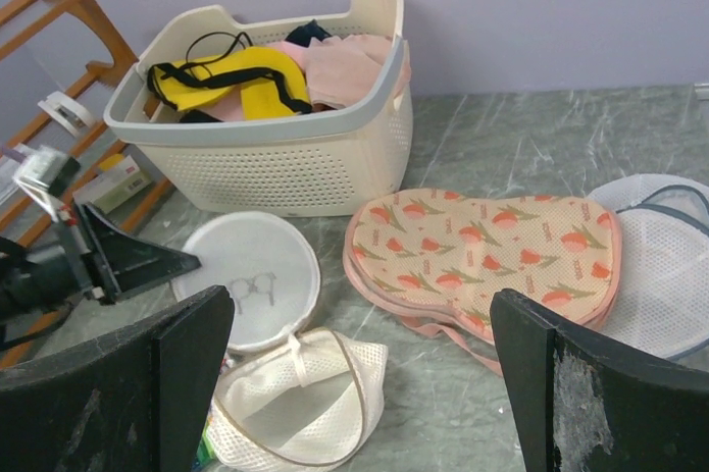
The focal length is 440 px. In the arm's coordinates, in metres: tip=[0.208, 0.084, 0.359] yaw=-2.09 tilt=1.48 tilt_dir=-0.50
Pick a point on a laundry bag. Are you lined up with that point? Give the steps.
Laundry bag: at (443, 247)
Spot straight below the gripper: (446, 463)
Offset right in the image ≈ 0.017 m
Offset up in the image ≈ 0.240 m
Image right, in the arm's axes = (cos(yaw), sin(yaw)) = (cos(-2.09), sin(-2.09)) = (-0.496, -0.868)
Image up, in the arm's axes = (-sin(yaw), cos(yaw)) = (0.868, -0.496)
Move = offset right · image right + offset up · image up = 0.017 · (-0.496, -0.868) + 0.240 · (0.868, -0.496) = (0.200, -0.134) m
New position = tip + move = (0.208, 0.084) + (0.200, -0.134) = (0.408, -0.050) m
Length of the move = √(0.200² + (-0.134)²) = 0.241 m
Lined up (within 0.02 m)? 0.241 ≥ 0.02, so no
